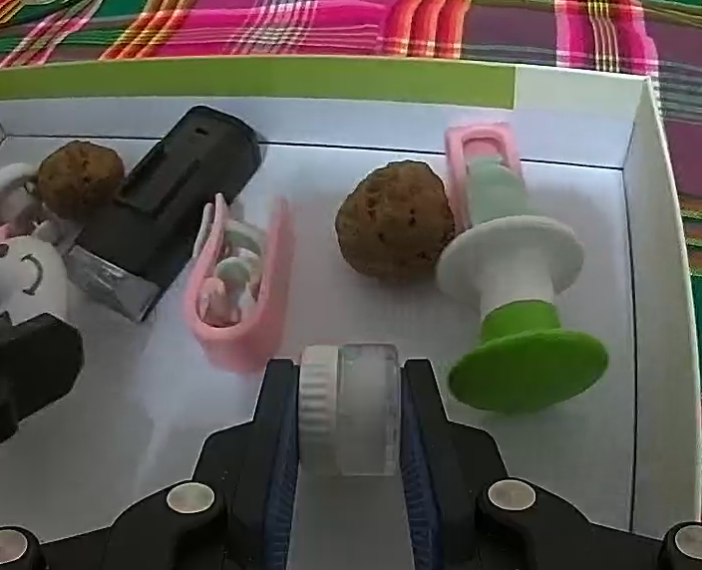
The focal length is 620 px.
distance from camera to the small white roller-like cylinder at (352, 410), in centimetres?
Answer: It's 11.3cm away.
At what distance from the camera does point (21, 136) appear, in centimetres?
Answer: Close to 22.1cm.
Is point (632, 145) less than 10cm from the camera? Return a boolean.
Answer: False
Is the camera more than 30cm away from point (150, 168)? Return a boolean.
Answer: False
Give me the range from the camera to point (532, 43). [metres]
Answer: Point (532, 43) sits about 0.214m away.
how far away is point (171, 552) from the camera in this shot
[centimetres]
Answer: Roughly 7.1cm.
